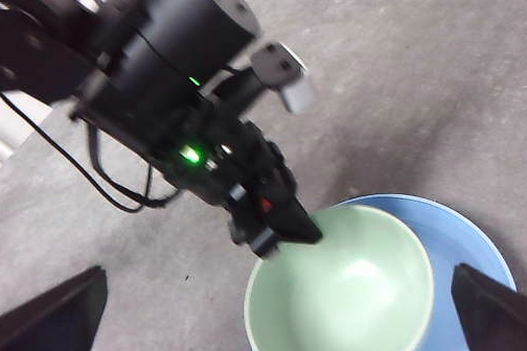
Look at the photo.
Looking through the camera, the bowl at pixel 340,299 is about 14.4 inches away.
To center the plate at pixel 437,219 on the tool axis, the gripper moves 5.0 inches right and 4.1 inches down.
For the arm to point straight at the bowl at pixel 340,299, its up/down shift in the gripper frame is 6.1 inches down.
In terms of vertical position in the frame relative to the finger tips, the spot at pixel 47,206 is further up.
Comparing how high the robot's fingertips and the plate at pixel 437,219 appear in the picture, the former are lower.
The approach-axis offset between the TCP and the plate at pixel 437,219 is 9.2 inches.
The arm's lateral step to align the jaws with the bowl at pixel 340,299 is 1.8 inches right.
